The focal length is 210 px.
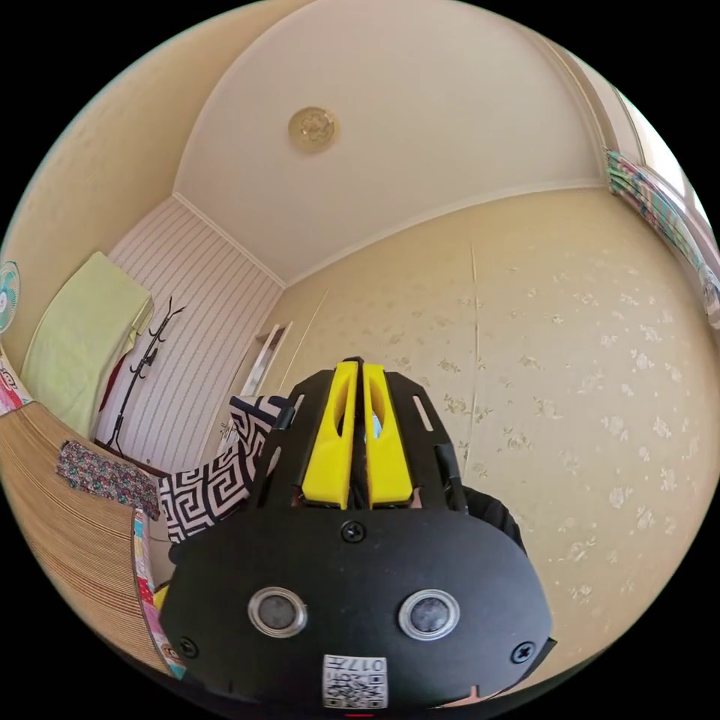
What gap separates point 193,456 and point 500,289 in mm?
2983

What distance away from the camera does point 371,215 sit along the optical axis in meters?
1.479

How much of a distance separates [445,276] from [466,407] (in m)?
0.660

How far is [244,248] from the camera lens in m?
2.232

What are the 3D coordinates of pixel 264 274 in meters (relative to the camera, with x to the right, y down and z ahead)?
(-1.307, -1.210, 2.452)

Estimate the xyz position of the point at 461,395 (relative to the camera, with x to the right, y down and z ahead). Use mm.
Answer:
(304, 89, 612)

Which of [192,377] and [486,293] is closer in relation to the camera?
[486,293]

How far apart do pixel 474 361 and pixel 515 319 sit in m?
0.218

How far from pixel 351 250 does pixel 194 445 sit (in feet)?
8.710

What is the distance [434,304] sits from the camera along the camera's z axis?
0.878 metres

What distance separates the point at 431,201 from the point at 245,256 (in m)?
2.295

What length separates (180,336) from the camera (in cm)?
175.0

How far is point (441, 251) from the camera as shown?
3.407 ft

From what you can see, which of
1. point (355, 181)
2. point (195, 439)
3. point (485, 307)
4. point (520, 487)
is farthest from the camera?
point (195, 439)

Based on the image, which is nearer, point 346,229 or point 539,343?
point 539,343

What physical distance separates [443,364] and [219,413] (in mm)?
2321

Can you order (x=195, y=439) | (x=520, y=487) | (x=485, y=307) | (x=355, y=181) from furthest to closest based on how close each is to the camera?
1. (x=195, y=439)
2. (x=355, y=181)
3. (x=485, y=307)
4. (x=520, y=487)

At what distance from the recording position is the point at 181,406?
174.4 centimetres

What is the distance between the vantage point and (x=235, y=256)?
2.174 meters

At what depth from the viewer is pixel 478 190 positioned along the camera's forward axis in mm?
992

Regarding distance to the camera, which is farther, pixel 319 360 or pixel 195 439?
pixel 195 439

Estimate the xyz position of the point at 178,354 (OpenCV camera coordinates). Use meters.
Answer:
(-1.974, -0.134, 1.741)

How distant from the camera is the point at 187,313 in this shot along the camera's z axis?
5.901 ft
